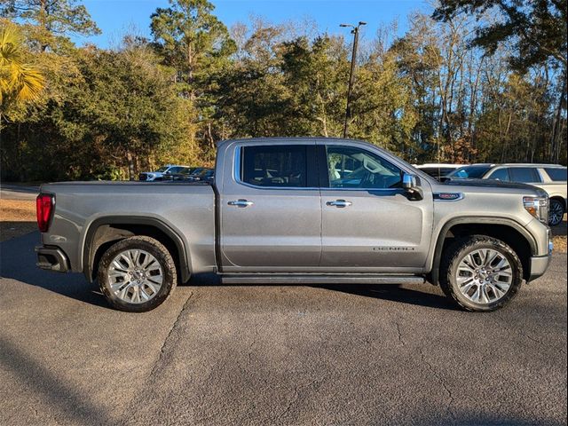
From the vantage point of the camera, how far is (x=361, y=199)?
4598 mm

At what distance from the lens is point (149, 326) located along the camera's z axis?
14.2ft

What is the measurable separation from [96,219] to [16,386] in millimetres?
1846

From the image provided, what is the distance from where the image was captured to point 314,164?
4.78m

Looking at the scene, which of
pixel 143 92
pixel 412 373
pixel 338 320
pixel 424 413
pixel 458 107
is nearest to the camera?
pixel 424 413

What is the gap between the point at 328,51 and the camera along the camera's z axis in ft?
88.9

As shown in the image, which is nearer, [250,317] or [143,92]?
[250,317]

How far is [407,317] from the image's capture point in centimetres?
453

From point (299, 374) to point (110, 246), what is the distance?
272 cm

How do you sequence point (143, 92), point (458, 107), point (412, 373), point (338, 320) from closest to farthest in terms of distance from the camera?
1. point (412, 373)
2. point (338, 320)
3. point (143, 92)
4. point (458, 107)

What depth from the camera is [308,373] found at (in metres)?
3.38

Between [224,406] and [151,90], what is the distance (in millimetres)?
27239

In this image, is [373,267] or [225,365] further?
[373,267]

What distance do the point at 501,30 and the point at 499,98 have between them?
31.5 meters

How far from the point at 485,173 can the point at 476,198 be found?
7448 mm

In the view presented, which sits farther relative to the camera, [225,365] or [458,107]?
[458,107]

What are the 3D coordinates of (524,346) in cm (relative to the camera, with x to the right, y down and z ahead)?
(208, 115, 375)

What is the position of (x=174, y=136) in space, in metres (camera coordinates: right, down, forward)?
(-7.21, -5.05, 28.62)

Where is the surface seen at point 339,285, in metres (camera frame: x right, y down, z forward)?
(0.73, 0.95, 5.73)

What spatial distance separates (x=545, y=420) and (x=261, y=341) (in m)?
2.22

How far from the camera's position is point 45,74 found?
15719mm

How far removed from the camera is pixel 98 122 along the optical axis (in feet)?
85.1

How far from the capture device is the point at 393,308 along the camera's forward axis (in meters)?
4.80
